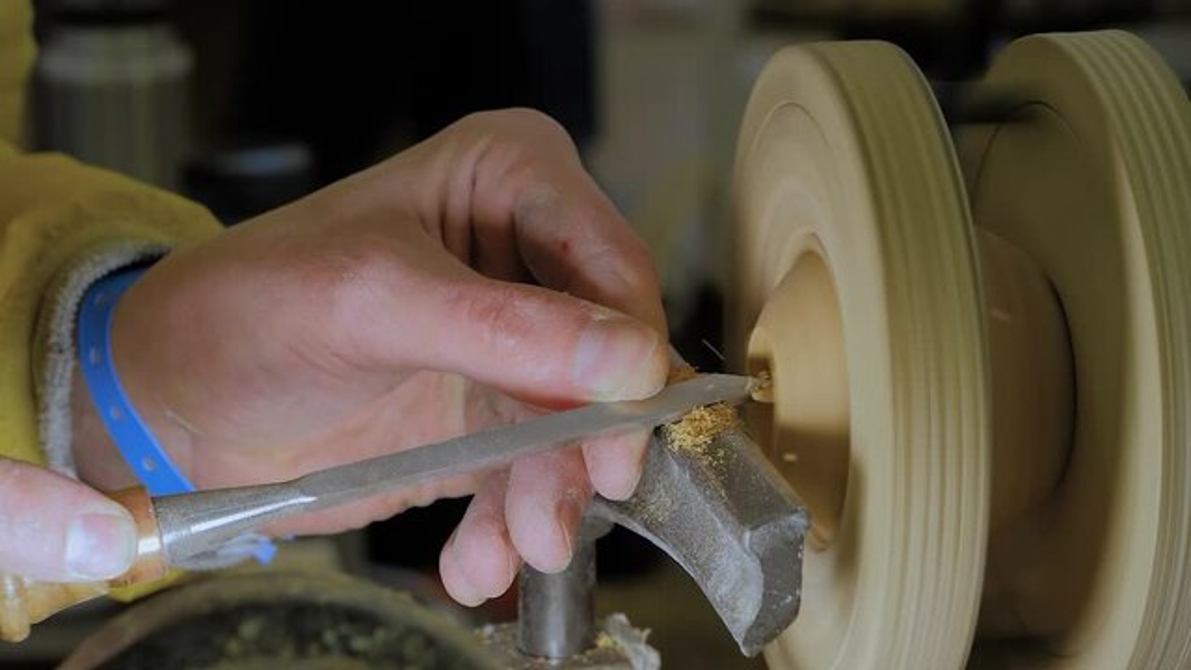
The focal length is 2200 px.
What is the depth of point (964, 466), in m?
0.42
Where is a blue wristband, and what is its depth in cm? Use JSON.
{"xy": [116, 395], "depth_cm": 54.9}
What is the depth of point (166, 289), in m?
0.54
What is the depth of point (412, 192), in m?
0.52
